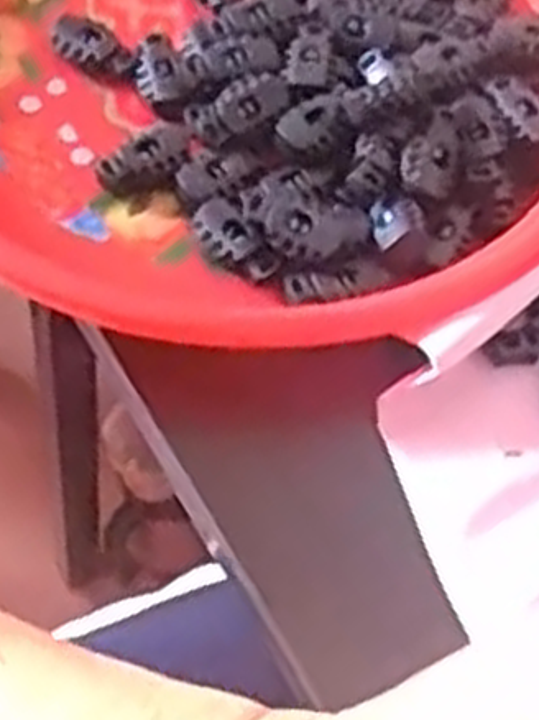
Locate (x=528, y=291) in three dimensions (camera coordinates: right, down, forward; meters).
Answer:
(0.070, -0.018, 0.353)

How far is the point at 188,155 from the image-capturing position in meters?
0.38

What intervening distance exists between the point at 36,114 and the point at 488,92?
0.14 meters

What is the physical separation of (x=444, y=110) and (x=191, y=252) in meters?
0.08

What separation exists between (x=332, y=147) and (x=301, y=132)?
0.40 inches

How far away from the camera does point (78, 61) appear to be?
0.40 meters

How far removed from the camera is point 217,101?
1.242 feet

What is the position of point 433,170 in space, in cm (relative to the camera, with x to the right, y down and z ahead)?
(4.6, -5.4, 37.1)

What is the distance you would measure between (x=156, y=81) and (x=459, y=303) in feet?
0.40

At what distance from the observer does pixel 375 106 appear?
1.207 feet

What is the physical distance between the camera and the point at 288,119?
14.84 inches

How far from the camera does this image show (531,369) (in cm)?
36.0

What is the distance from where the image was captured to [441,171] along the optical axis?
37.2 centimetres

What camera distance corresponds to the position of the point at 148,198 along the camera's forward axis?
379 mm

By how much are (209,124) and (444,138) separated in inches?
2.67

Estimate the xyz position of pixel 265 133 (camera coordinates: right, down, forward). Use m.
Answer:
(-0.001, -0.066, 0.378)

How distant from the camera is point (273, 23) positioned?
15.63 inches

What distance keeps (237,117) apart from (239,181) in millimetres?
19
